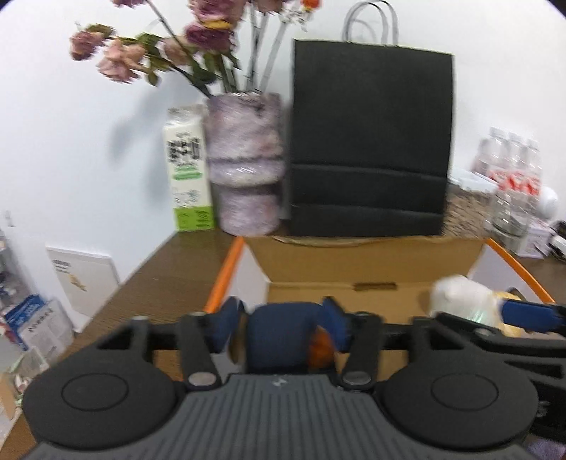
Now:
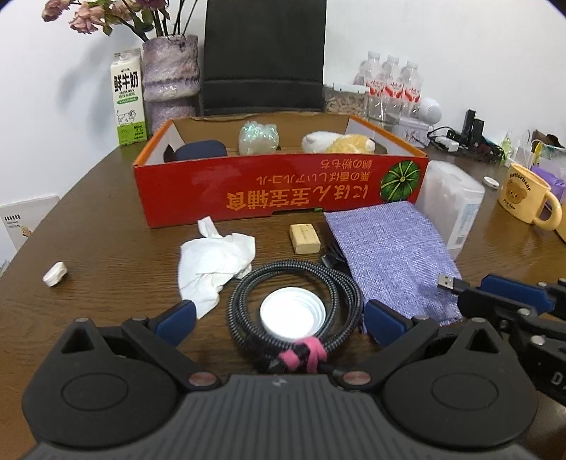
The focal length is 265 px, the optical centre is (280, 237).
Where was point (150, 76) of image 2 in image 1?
[216, 150]
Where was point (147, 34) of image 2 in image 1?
[209, 87]
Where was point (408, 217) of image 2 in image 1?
out of view
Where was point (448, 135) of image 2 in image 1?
[559, 231]
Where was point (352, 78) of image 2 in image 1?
[470, 160]
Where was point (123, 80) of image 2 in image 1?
[180, 148]
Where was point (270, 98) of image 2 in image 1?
[380, 197]
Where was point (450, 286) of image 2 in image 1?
out of view
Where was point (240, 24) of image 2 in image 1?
[342, 84]
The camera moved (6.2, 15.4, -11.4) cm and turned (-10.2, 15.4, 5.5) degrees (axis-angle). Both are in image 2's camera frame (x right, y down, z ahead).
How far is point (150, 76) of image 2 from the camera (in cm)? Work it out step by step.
In image 1: (216, 150)
Lens distortion: too large to triangulate
Depth ≈ 43.2 cm
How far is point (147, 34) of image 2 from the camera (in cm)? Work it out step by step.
In image 1: (209, 87)
Lens distortion: too large to triangulate
Depth ≈ 39.4 cm
